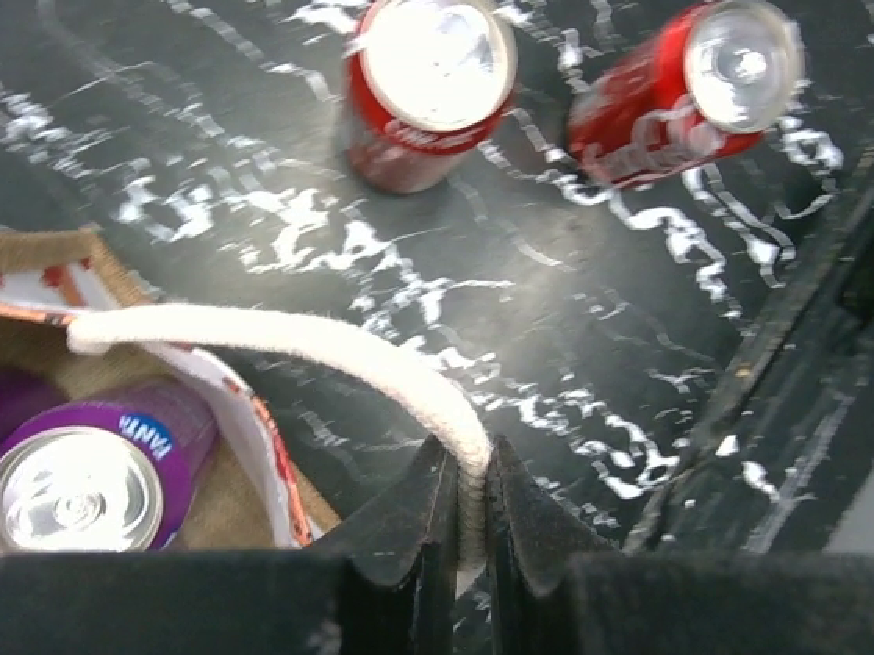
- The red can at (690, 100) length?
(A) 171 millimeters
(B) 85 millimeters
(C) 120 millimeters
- (C)
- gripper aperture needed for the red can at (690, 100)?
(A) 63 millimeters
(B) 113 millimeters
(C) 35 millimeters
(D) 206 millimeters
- (A)
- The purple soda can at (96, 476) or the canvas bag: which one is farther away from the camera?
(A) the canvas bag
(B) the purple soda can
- (A)
